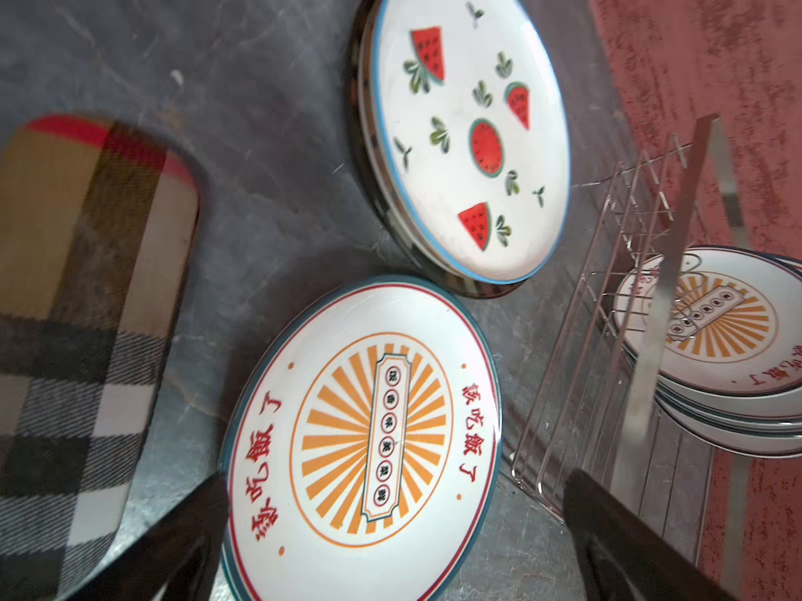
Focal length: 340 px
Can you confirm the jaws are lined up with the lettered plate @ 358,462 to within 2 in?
No
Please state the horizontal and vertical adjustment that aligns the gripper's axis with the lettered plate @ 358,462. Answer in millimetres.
21 mm to the left, 85 mm down
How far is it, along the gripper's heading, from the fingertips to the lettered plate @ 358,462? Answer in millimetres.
79 mm
